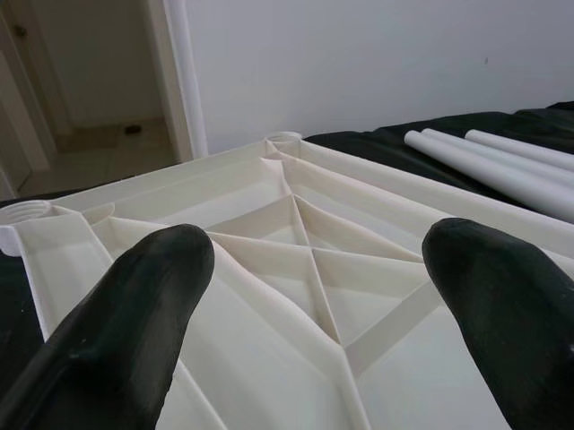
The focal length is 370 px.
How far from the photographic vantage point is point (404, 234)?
34.6cm

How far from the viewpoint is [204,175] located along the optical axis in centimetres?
44.8

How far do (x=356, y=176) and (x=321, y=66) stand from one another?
0.234m

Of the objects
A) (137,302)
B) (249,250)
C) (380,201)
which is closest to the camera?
(137,302)

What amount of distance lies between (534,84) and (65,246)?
2.994 ft

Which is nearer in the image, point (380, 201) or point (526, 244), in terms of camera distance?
point (526, 244)

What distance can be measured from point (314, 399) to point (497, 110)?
790 millimetres

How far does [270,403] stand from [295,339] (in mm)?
39

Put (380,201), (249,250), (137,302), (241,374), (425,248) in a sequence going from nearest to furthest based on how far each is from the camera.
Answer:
(137,302)
(425,248)
(241,374)
(249,250)
(380,201)

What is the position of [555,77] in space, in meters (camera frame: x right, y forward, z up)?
(0.580, 0.794, 0.301)

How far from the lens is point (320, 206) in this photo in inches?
15.91

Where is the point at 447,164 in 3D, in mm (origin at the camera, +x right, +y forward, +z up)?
(215, 496, 69)

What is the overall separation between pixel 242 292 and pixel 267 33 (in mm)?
418

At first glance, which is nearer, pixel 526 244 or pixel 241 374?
pixel 526 244

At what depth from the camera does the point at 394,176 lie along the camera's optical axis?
16.27 inches

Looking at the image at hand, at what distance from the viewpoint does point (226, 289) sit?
0.263 metres

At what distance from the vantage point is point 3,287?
0.301m

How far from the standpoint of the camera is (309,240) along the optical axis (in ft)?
1.101

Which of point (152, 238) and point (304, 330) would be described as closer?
point (152, 238)

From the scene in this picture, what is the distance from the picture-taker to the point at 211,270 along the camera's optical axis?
105 millimetres

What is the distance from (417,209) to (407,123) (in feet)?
1.265

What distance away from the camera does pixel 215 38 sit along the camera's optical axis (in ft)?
1.664

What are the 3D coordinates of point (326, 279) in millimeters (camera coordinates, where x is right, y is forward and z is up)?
(27, 276, -49)
